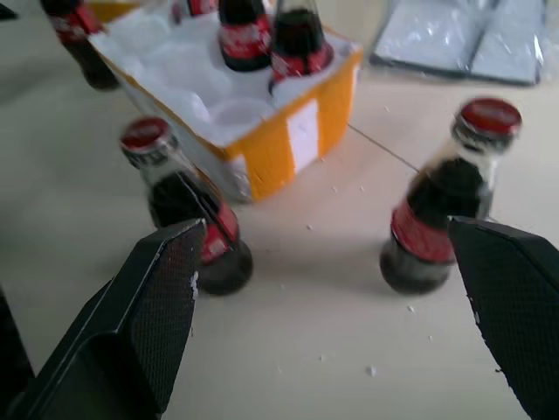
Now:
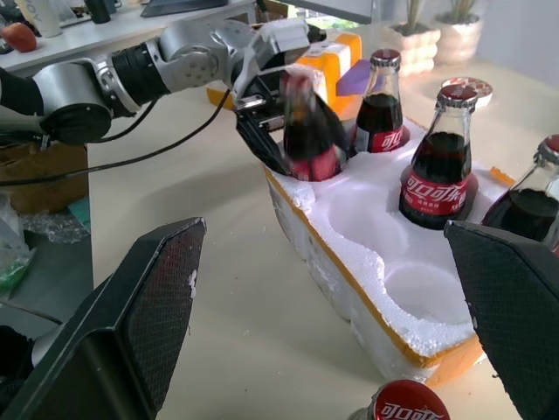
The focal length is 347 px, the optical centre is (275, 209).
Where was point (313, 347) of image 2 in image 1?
hidden
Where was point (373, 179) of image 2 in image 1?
[194, 39]
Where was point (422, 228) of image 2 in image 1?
[243, 73]
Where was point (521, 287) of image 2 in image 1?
on the gripper
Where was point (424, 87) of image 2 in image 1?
out of view
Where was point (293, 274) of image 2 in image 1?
hidden
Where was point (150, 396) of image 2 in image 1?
on the gripper
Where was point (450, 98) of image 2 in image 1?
out of view
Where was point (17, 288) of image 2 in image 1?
out of view
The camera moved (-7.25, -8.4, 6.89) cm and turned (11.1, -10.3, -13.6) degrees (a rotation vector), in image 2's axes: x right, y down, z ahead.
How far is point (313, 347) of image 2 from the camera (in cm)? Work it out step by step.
In image 1: hidden, so can't triangulate
Depth by eye ≈ 30.4 cm
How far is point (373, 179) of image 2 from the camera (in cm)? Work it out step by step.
In image 1: (194, 39)
Lens distortion: small
Corrected for the turn = (194, 39) rotated by (-11.1, 10.3, 13.6) degrees = (292, 112)
Shift in x = 292 - 373 = -81 px
Pixels from centre = 292 - 275 = 17 px
Depth = (focal length × move right - pixels from centre × move ahead) / shift = (347 × (-7.25) - 17 × 6.89) / (-81) = (-2515.75 - 117.13) / (-81) = -2632.88 / (-81) = 32.5 cm
